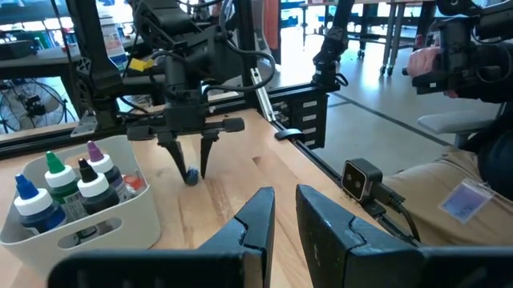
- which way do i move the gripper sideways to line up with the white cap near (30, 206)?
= left
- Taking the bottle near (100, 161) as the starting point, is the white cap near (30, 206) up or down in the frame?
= down
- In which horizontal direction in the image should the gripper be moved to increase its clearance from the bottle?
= right
